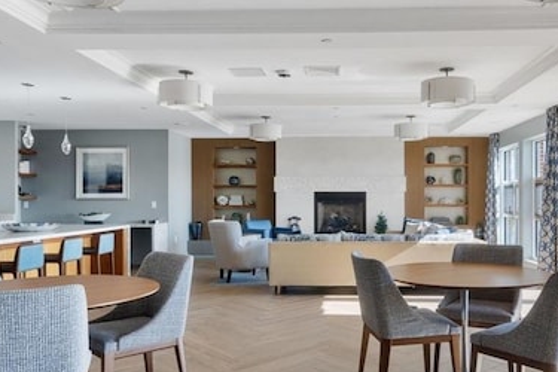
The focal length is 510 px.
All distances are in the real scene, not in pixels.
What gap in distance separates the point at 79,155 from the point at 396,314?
306 inches

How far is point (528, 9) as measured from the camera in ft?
11.2

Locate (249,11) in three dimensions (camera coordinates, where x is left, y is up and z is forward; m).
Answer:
(0.20, 1.25, 3.71)

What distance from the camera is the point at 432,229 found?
6.70m

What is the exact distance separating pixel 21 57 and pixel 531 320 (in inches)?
176

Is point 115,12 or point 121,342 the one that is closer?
point 121,342

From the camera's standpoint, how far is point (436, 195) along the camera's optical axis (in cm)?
1033

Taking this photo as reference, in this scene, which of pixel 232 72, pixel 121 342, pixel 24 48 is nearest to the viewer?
pixel 121 342

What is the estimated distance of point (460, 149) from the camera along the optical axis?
33.7 ft

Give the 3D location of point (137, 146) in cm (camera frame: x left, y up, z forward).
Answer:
(243, 68, 915)

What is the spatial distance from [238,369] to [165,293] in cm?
84

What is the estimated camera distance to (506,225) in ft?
31.0

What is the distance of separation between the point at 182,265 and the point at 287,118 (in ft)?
17.6

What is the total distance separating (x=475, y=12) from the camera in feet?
11.5

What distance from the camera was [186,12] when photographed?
377 cm

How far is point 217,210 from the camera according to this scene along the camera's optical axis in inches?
424

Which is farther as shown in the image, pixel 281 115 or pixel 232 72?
pixel 281 115

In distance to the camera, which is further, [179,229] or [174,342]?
[179,229]

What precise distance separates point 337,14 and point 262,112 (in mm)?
3937

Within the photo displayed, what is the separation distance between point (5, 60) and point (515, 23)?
428 centimetres

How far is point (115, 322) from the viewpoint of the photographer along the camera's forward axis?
307cm

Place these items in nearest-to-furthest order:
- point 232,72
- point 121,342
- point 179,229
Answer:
1. point 121,342
2. point 232,72
3. point 179,229

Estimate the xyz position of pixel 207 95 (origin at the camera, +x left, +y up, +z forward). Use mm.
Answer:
(698, 899, 5192)
